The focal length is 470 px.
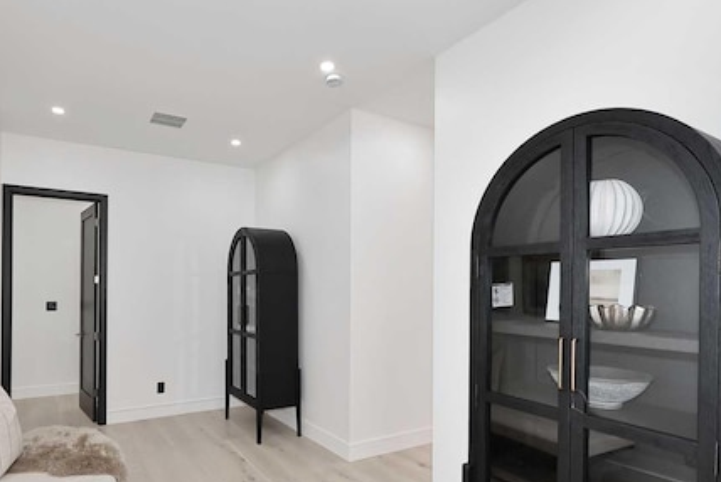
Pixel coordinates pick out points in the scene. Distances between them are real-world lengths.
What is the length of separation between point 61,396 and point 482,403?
17.1 ft

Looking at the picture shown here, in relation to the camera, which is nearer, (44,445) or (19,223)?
(44,445)

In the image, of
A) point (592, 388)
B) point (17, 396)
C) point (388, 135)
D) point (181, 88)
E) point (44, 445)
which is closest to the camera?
point (592, 388)

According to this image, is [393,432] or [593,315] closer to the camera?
[593,315]

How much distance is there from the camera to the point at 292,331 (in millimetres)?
3949

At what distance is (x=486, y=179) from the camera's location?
8.10 ft

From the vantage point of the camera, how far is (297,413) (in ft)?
12.7

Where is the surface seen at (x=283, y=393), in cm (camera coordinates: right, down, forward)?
(-65, 128, 381)

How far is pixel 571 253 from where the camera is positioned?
1595 millimetres

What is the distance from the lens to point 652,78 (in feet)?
6.24

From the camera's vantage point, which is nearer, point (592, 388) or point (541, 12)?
point (592, 388)

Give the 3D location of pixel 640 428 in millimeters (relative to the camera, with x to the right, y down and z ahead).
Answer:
(793, 543, 1405)

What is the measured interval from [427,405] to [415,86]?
2.41 metres

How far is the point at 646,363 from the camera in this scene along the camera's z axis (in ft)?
4.71

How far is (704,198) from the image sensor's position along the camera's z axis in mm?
1318

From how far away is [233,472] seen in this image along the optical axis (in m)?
3.03

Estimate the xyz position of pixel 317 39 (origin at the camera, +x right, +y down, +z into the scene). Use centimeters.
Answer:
(-24, -105, 259)

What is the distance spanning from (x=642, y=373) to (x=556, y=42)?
57.3 inches

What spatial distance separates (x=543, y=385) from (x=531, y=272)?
0.39m

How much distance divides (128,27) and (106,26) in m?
0.11

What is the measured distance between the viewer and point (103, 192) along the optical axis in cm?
418

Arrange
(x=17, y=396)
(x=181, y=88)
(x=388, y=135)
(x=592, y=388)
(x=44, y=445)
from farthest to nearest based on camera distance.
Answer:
(x=17, y=396), (x=388, y=135), (x=181, y=88), (x=44, y=445), (x=592, y=388)

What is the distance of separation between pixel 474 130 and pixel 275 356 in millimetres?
2337
